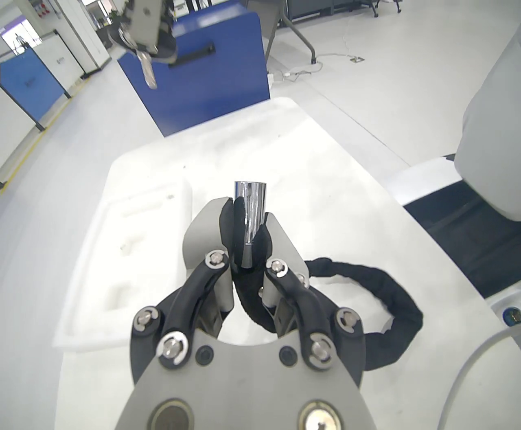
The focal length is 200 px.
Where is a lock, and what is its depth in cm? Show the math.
Location: (250, 194)
Opposite edges: (250, 181), (250, 267)
Size in pixels = 267 - 181 = 86 px
True size ≈ 5.2 cm
Depth = focal length × true size / size in pixels = 200 × 5.2 / 86 = 12.1 cm
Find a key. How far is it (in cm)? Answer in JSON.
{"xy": [147, 74], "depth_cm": 16.5}
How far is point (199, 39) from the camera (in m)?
0.499
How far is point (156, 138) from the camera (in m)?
1.873
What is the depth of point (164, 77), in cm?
55.5
